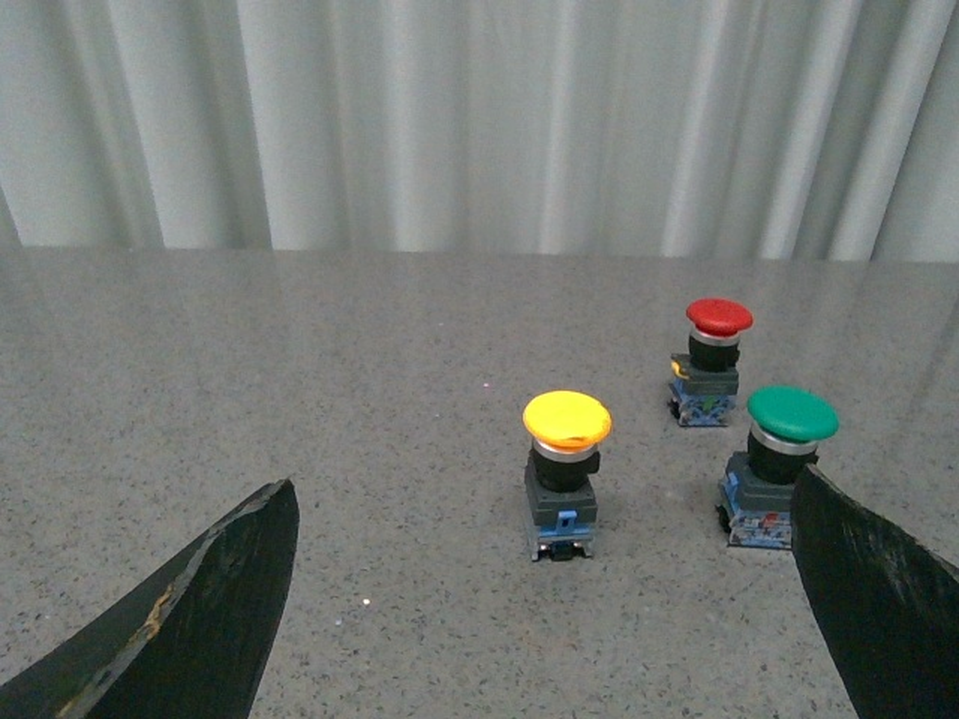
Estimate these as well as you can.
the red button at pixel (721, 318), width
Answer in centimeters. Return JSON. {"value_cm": 3.6}
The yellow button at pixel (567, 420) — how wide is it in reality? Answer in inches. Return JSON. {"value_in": 1.5}
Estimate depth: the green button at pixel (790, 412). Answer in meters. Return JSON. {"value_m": 0.265}
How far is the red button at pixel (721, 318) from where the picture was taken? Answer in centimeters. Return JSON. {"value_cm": 35.4}
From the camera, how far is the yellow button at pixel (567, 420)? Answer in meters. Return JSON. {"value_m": 0.261}
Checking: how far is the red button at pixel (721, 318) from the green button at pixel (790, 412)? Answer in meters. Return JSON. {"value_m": 0.102}
